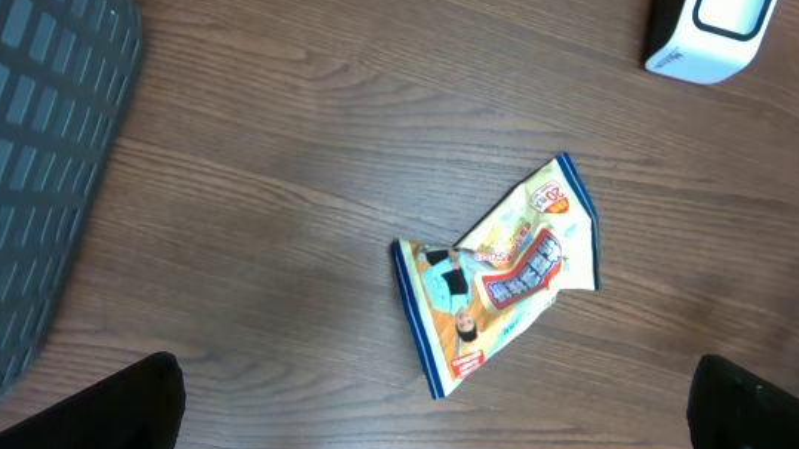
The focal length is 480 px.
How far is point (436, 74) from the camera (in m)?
0.47
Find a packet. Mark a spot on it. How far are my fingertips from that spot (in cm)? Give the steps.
Where the fingertips would meet: pixel (424, 382), depth: about 9.5 cm
Packet: pixel (481, 285), depth: about 41.6 cm
Ahead = object depth - fingertip depth = 41.6 - 9.5 = 32.1 cm
Right of the fingertips: about 4.5 cm
Down from the fingertips: about 2.9 cm
Total distance = sqrt(ahead^2 + right^2 + down^2) = sqrt(32.1^2 + 4.5^2 + 2.9^2) = 32.5 cm
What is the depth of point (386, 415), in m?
0.45
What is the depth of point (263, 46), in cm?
43.8
